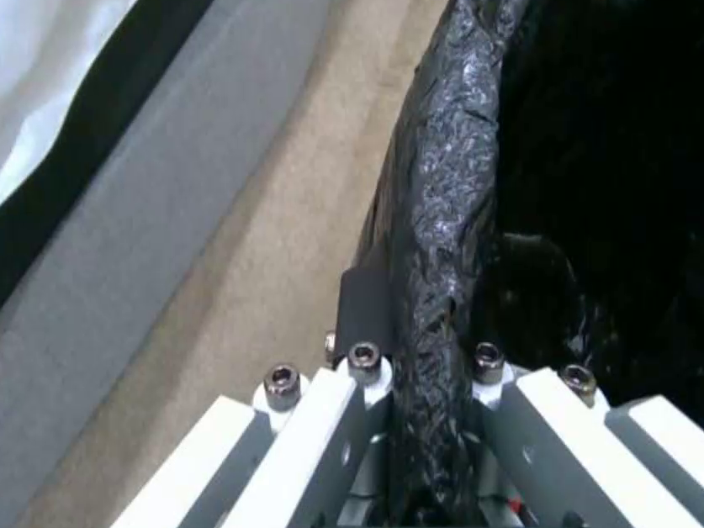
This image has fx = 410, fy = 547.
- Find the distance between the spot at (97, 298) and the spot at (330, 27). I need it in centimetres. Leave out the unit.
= 52.2
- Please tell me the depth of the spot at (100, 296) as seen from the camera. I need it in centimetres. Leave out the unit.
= 43.3
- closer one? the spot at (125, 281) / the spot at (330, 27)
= spot at (125, 281)
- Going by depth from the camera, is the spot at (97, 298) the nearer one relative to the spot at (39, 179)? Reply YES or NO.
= NO.
